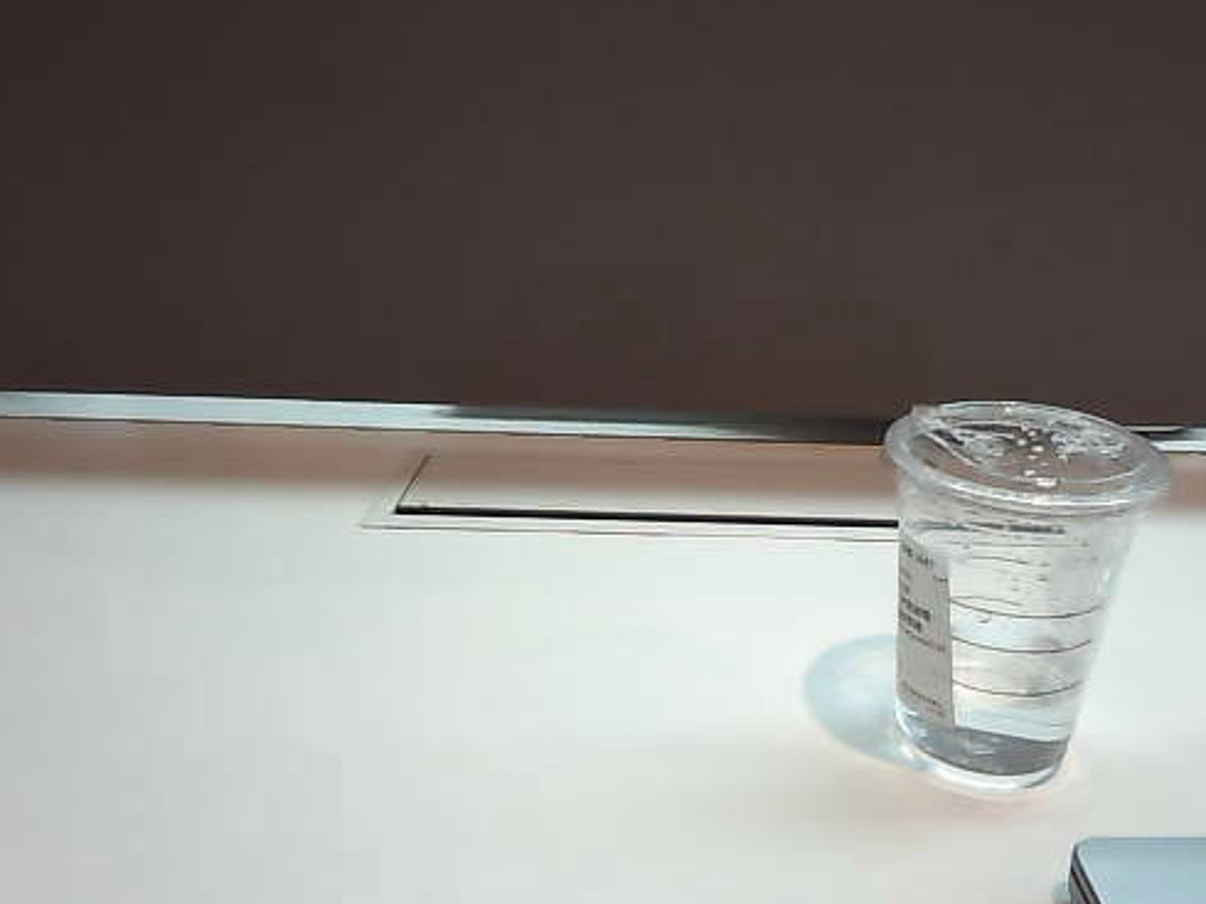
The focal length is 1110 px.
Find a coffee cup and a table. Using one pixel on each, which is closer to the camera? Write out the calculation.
Coffee cup: pixel (1010, 599), depth ≈ 37.6 cm
Table: pixel (281, 742), depth ≈ 42.7 cm
Compare the depths: 37.6 < 42.7
Answer: coffee cup
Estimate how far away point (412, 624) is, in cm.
51.3
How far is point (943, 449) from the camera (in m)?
0.39
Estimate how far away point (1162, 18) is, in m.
0.63
